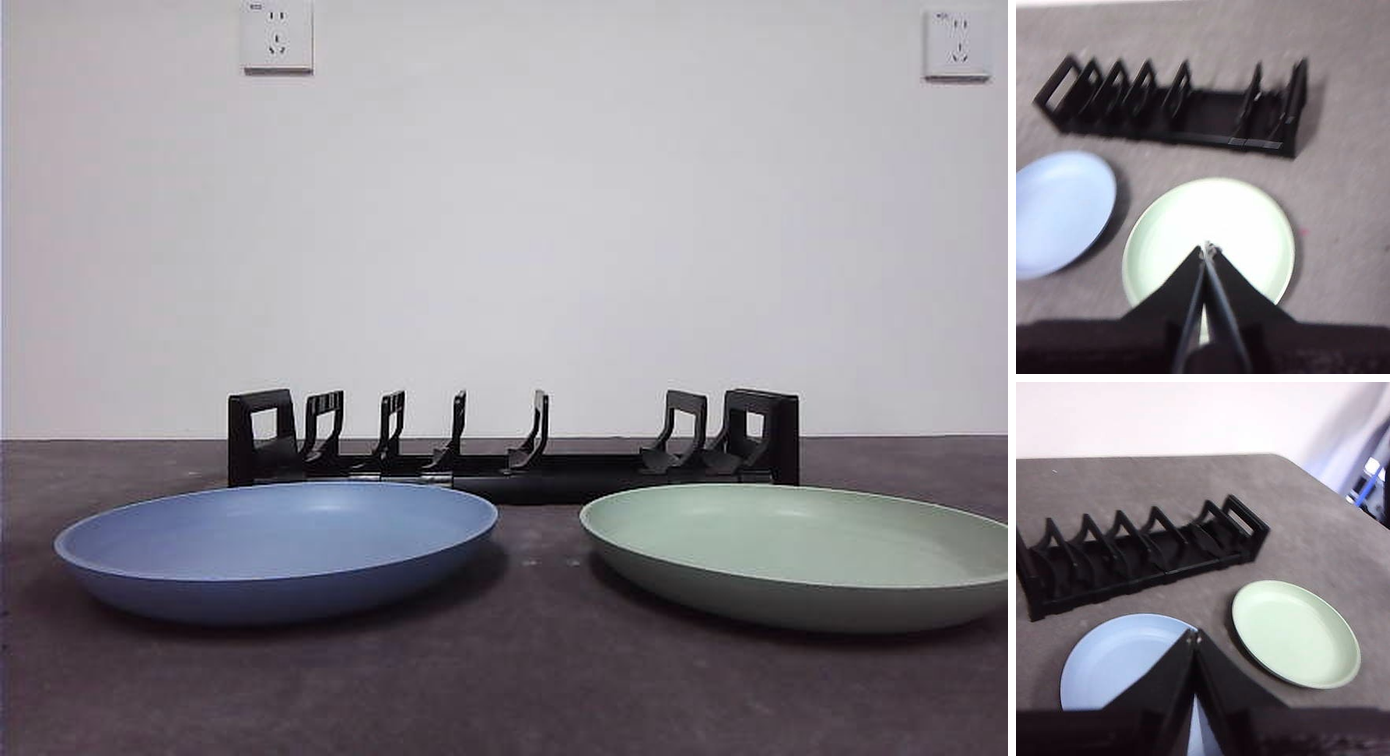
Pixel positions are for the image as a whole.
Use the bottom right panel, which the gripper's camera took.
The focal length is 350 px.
The distance separating the blue plate at (1121,658) from the fingertips is 13 inches.
In camera coordinates, the rack at (1134,549) has a depth of 22 inches.
To grasp the rack at (1134,549), the jaws have to slide left.
